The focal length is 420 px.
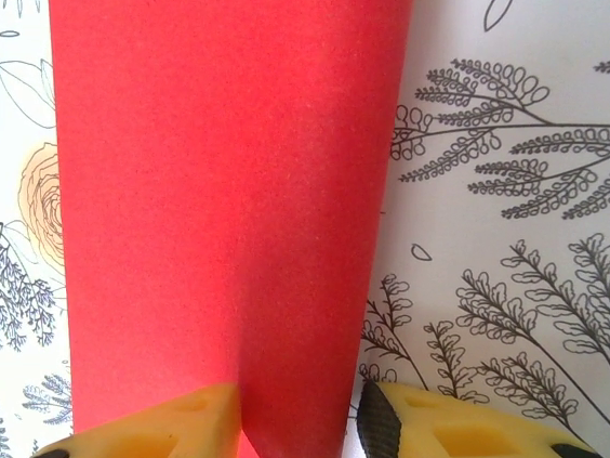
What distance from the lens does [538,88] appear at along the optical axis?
69 millimetres

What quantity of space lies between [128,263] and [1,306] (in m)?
0.064

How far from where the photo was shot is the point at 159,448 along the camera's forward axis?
68 millimetres

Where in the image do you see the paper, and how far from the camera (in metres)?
(224, 174), 0.089 metres

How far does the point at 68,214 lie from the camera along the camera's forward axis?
11.4cm

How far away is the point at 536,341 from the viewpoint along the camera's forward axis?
0.076 meters

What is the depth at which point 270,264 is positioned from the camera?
8.6 cm

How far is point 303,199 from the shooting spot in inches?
3.14

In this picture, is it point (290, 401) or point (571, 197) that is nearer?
point (571, 197)

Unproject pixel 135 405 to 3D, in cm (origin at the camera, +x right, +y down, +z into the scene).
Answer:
(-4.8, 5.0, 11.7)

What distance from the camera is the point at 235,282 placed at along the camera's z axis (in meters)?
0.092

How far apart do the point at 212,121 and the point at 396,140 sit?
0.123 feet

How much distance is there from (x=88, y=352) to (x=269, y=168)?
0.275 feet

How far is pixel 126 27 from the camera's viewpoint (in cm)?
9.3

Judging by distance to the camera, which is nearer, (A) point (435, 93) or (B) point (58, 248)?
(A) point (435, 93)

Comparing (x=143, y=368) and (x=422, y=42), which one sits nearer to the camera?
(x=422, y=42)

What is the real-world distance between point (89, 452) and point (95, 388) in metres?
0.071

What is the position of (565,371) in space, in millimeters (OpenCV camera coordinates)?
(47, 26, 75)
